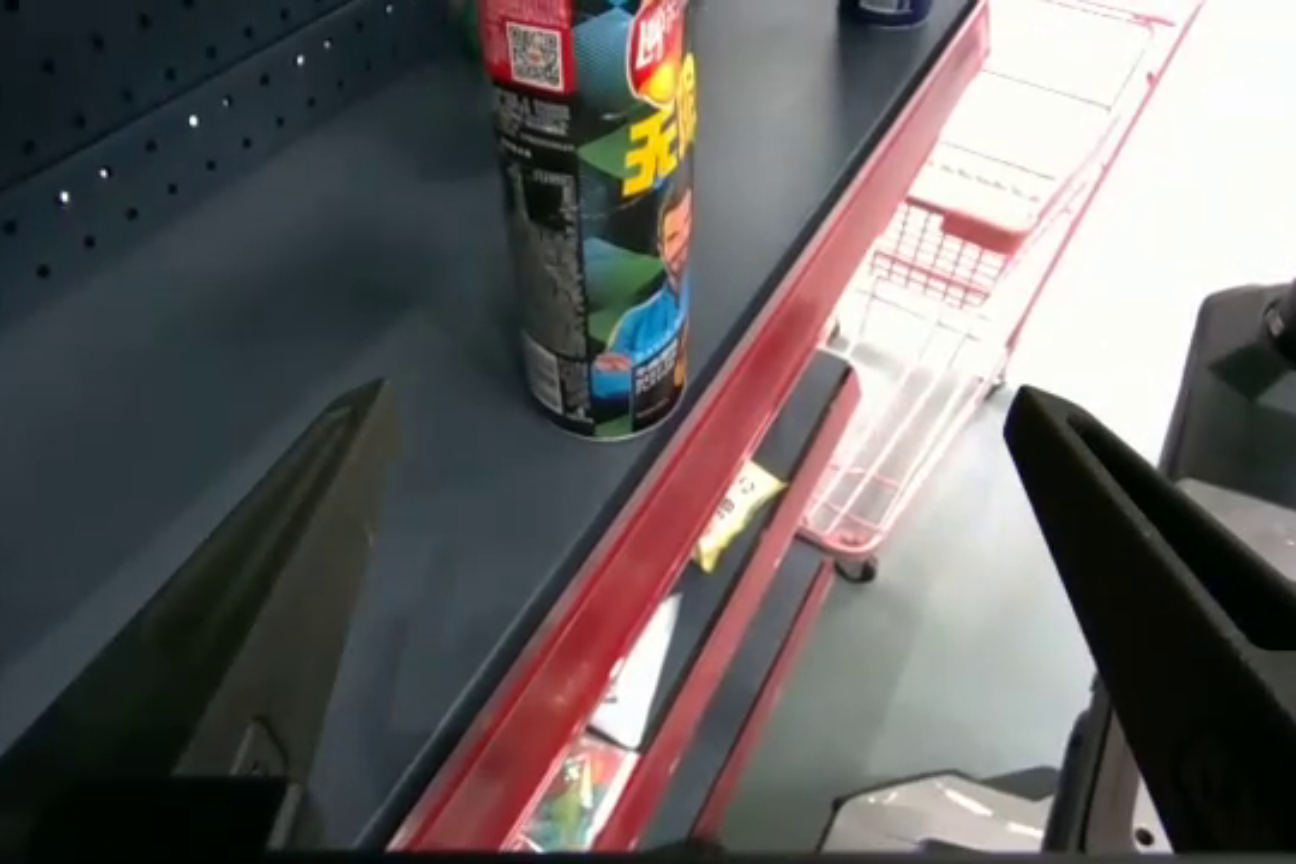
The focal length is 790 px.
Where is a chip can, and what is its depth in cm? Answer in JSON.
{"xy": [589, 58], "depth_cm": 20.9}
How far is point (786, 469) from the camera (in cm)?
83.8
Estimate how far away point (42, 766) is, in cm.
6.6
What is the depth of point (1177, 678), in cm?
8.7
